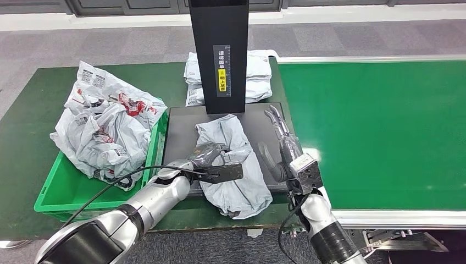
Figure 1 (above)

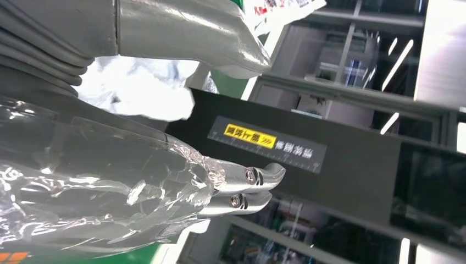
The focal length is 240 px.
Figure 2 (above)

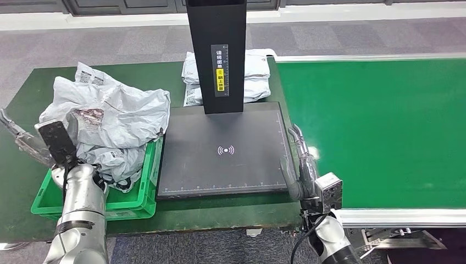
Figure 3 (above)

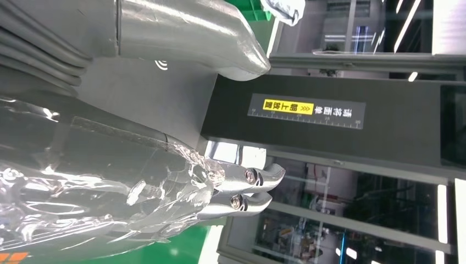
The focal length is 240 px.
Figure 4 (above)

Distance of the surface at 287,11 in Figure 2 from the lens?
25 inches
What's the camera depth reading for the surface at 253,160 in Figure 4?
26 inches
